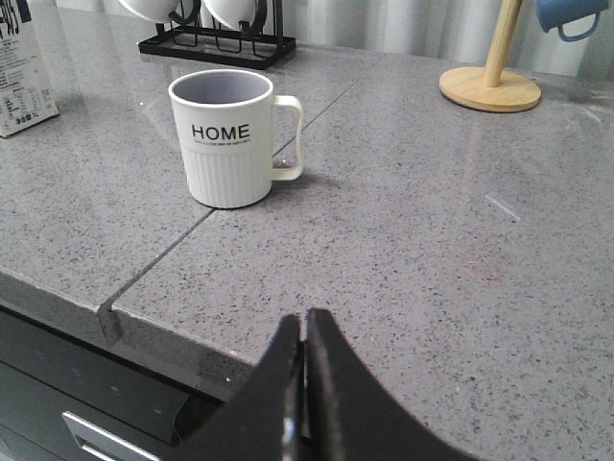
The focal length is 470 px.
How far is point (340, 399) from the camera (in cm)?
7.4
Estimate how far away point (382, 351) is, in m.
0.288
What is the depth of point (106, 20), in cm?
91.9
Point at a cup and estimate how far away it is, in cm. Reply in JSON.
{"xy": [223, 108], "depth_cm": 35.0}
